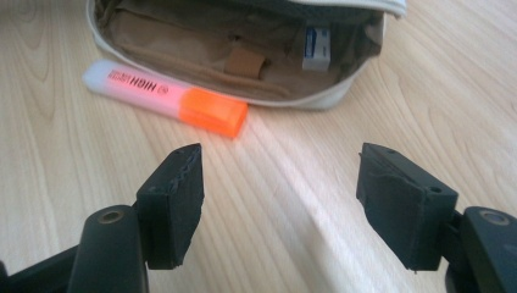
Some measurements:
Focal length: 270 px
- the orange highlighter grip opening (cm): 2
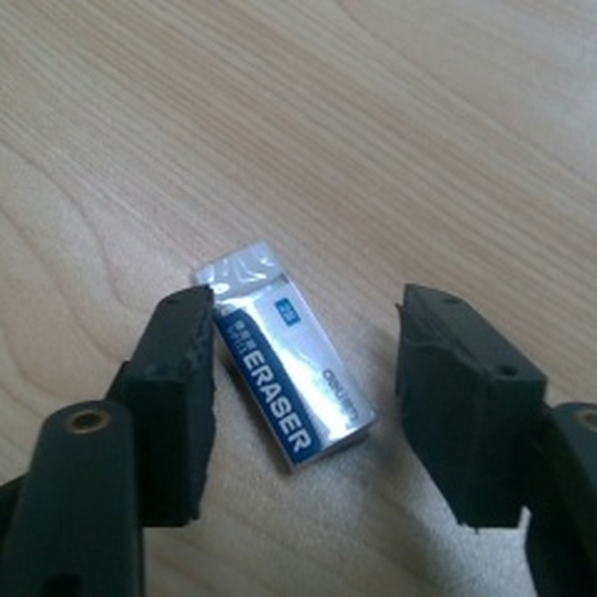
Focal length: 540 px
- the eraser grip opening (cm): 2
